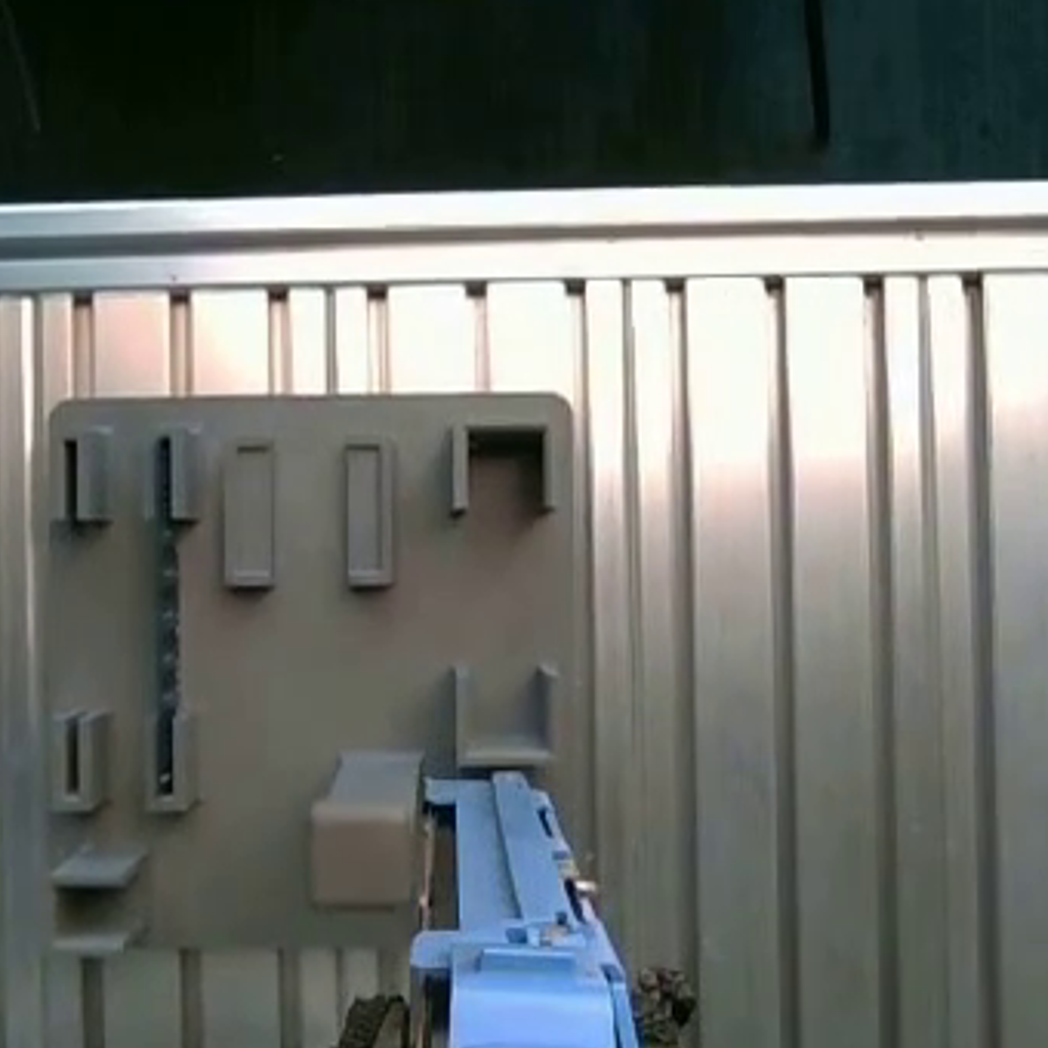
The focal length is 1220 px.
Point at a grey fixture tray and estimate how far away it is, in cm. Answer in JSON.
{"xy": [315, 602], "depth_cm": 47.4}
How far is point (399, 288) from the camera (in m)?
0.487
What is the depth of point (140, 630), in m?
0.477
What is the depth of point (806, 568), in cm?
48.4
